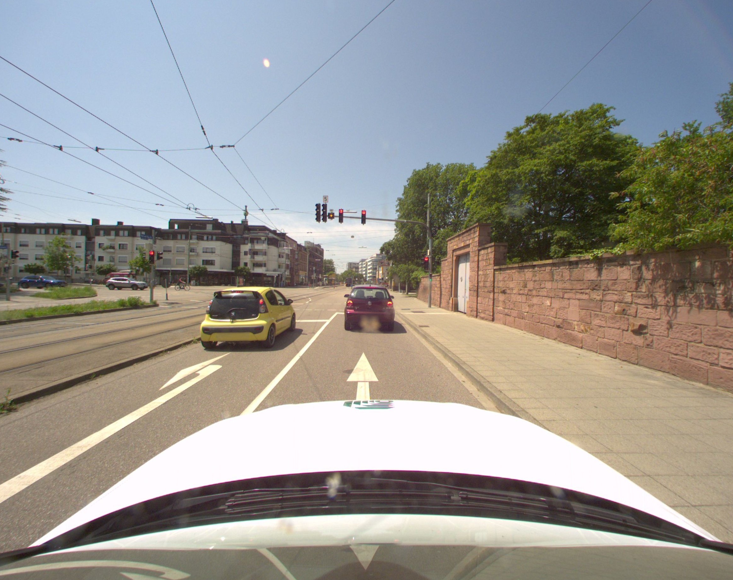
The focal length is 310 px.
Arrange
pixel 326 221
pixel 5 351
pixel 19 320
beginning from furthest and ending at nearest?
pixel 326 221
pixel 19 320
pixel 5 351

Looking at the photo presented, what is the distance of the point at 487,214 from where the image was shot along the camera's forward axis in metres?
18.1

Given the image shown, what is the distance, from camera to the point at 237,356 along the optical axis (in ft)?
21.3

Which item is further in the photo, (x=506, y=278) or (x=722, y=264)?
(x=506, y=278)

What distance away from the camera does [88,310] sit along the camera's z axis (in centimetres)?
1249

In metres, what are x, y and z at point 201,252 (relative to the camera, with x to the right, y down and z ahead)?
(-37.63, -8.32, 69.13)

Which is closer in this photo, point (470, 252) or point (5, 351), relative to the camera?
point (5, 351)

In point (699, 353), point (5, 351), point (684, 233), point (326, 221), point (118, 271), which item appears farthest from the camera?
point (118, 271)

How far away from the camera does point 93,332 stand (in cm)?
860

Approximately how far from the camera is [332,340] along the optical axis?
798 centimetres

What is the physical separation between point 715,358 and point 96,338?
476 inches

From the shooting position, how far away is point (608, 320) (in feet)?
19.3

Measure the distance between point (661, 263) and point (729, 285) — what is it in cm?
99

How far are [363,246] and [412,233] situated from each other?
3394cm

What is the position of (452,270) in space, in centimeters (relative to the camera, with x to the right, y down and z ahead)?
(458, -105, 1638)

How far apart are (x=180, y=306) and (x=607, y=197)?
63.0 feet

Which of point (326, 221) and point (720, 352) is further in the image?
point (326, 221)

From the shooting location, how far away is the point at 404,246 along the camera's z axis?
30.4m

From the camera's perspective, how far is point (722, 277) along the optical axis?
13.2ft

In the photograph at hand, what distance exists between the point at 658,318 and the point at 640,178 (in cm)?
217

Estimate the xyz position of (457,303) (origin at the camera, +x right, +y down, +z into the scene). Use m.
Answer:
(4.74, 0.70, 16.03)

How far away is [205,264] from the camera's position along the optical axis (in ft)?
227

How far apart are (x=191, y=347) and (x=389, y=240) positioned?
28.8 m
